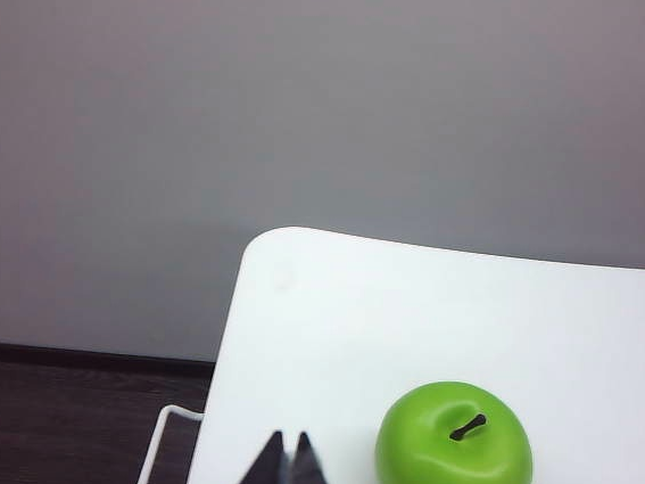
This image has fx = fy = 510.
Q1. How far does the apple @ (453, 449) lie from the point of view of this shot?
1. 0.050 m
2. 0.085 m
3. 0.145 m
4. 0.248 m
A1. 4

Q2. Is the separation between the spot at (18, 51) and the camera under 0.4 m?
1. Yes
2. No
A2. 2

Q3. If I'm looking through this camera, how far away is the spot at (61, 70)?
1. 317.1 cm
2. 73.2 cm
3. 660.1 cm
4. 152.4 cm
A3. 2

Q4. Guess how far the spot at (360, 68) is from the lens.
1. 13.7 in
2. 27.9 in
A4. 2

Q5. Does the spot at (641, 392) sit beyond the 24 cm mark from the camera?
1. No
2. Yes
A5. 2

